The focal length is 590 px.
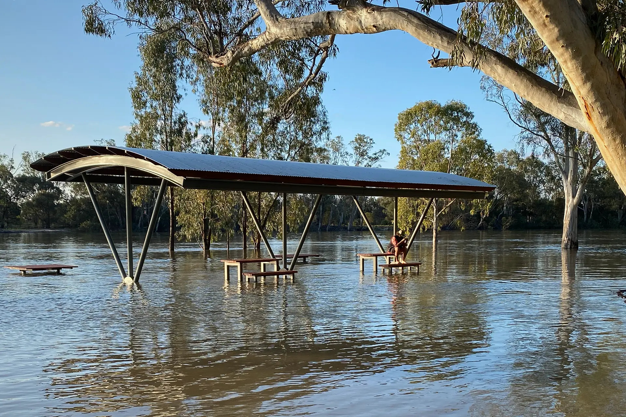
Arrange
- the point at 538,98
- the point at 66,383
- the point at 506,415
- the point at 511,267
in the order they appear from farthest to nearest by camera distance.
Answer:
the point at 511,267 > the point at 538,98 > the point at 66,383 > the point at 506,415

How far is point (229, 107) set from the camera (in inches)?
1139

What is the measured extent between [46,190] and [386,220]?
147 ft

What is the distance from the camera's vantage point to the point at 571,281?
15.0 m

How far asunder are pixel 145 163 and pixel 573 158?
2503 cm

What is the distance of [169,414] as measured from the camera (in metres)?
4.88

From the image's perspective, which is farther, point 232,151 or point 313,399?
point 232,151

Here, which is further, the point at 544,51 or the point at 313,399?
the point at 544,51

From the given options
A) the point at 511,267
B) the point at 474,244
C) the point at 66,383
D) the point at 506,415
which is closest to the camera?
the point at 506,415

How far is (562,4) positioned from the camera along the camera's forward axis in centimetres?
546

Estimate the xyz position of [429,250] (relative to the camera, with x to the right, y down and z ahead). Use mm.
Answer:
(6167, 2193, 31375)

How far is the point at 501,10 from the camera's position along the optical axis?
7.19 m

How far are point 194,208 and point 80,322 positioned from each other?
1992 cm

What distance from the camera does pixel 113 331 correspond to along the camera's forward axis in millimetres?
8406

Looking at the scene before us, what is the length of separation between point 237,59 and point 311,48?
14.7ft

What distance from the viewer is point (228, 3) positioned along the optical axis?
16250 millimetres

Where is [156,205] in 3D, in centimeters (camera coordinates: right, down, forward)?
(-339, -7, 1293)

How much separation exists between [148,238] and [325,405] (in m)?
9.16

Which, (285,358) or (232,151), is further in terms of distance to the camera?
(232,151)

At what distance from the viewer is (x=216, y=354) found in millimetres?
7035

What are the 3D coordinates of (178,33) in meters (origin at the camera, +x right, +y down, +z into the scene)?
(-5.73, -7.44, 25.28)

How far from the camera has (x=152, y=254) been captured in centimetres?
2809

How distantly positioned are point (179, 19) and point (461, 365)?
1477 centimetres
